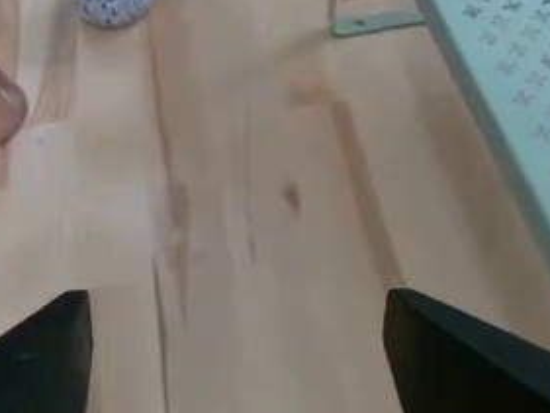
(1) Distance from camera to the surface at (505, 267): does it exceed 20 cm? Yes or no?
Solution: Yes
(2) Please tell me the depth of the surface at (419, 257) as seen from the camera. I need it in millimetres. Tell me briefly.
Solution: The camera sees the surface at (419, 257) at a depth of 355 mm.
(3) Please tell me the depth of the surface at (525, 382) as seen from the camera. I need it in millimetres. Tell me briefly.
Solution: The range from the camera to the surface at (525, 382) is 75 mm.
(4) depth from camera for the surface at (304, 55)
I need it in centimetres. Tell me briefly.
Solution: Along the camera's viewing axis, the surface at (304, 55) is 44.6 cm out.
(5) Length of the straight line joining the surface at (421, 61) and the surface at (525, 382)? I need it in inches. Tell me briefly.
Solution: Between the surface at (421, 61) and the surface at (525, 382), the distance is 15.4 in.
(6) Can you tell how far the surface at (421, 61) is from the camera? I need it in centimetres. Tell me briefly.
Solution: In this image, the depth of the surface at (421, 61) is roughly 44.1 cm.
